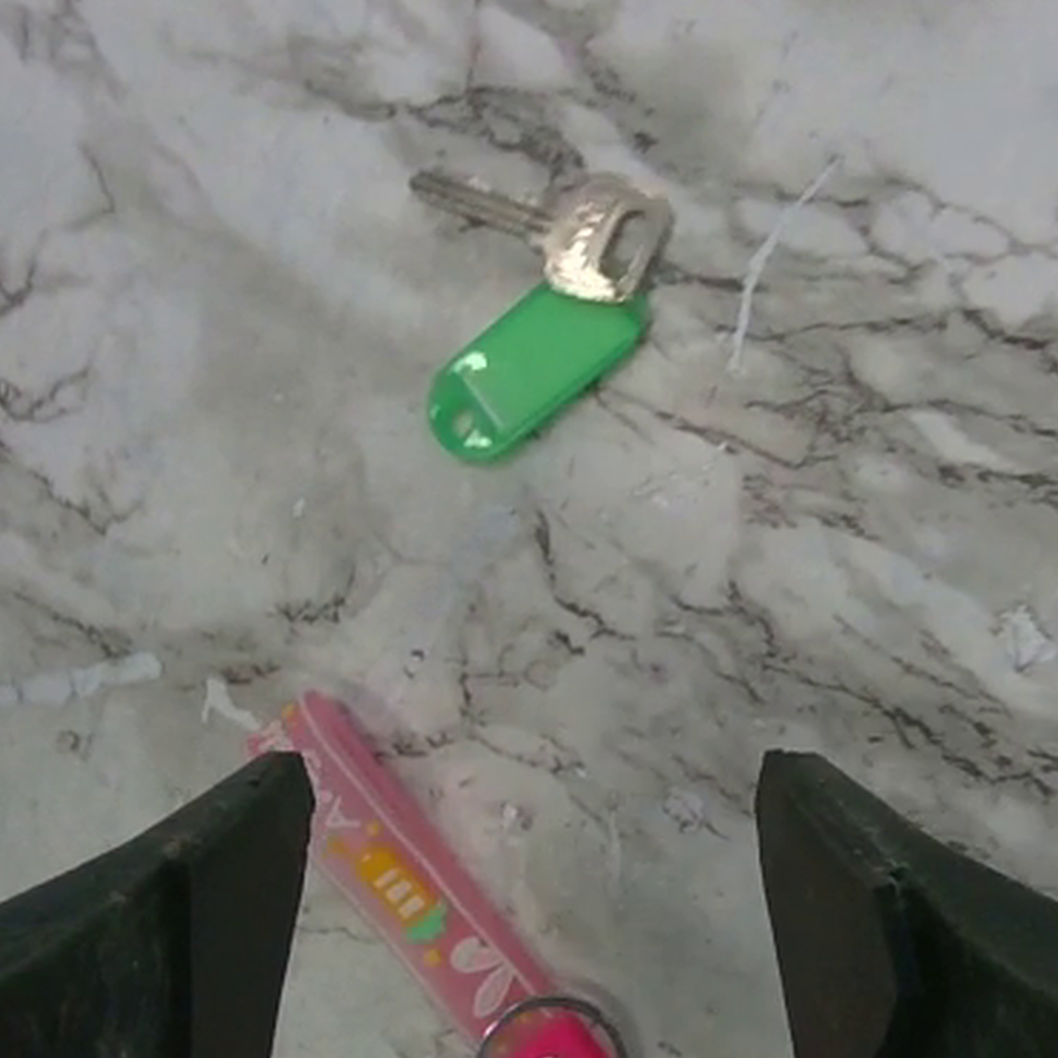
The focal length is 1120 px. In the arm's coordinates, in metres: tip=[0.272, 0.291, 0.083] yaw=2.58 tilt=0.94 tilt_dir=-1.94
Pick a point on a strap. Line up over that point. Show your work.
Strap: pixel (413, 891)
Going straight down, the gripper lands at: (629, 743)
Offset right in the picture: about -0.040 m
Offset up in the picture: about -0.027 m
Picture right, in the arm's axes = (cos(yaw), sin(yaw)) = (cos(2.58), sin(2.58)) = (-0.846, 0.533)
Picture up, in the arm's axes = (-sin(yaw), cos(yaw)) = (-0.533, -0.846)
Move = offset right * picture right + offset up * picture up = -0.040 * (-0.846, 0.533) + (-0.027) * (-0.533, -0.846) = (0.048, 0.002) m
Target = tip + move = (0.272, 0.291) + (0.048, 0.002) = (0.320, 0.293) m
Length of the move = sqrt(0.048^2 + 0.002^2) = 0.048 m
Lined up already (within 0.02 m)? 0.048 >= 0.02, so no
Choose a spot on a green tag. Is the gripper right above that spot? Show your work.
Green tag: pixel (533, 376)
Going straight down, the gripper lands at: (629, 743)
Offset right in the picture: about -0.017 m
Offset up in the picture: about 0.070 m
Picture right, in the arm's axes = (cos(yaw), sin(yaw)) = (cos(2.58), sin(2.58)) = (-0.846, 0.533)
Picture up, in the arm's axes = (-sin(yaw), cos(yaw)) = (-0.533, -0.846)
Move = offset right * picture right + offset up * picture up = -0.017 * (-0.846, 0.533) + 0.070 * (-0.533, -0.846) = (-0.023, -0.068) m
Target = tip + move = (0.272, 0.291) + (-0.023, -0.068) = (0.249, 0.223) m
Length of the move = sqrt((-0.023)^2 + (-0.068)^2) = 0.072 m
Lined up (within 0.02 m)? 0.072 >= 0.02, so no
